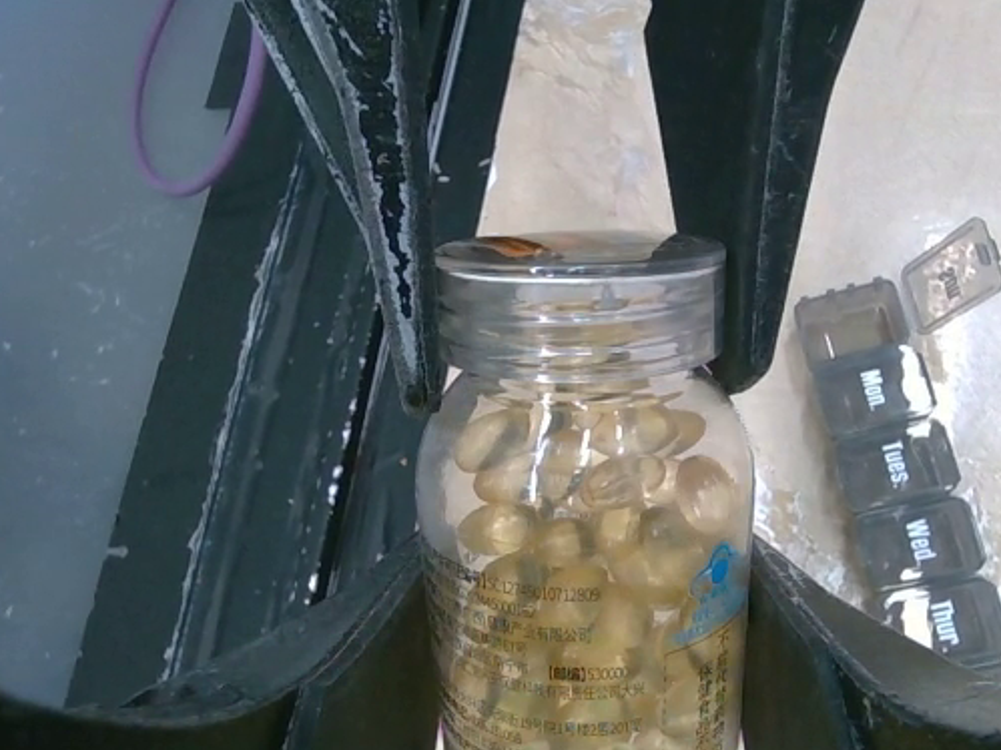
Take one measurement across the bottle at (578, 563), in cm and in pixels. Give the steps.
Physical size ≈ 4.6 cm
Edge pixels: (424, 563), (747, 563)
Apparent size = 747 - 424 = 323 px
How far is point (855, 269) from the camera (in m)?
0.321
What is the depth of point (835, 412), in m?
0.287
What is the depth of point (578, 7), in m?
0.383
